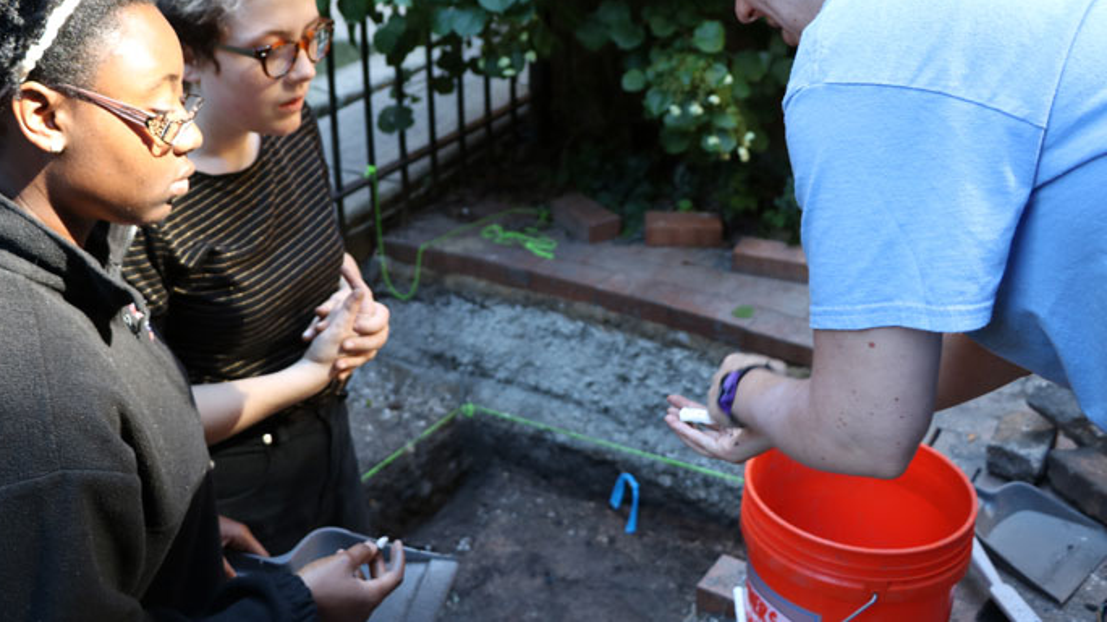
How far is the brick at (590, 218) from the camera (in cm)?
407.4
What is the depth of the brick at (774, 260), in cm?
373.4
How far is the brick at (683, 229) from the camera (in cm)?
395.9
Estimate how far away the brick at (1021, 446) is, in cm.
277.5
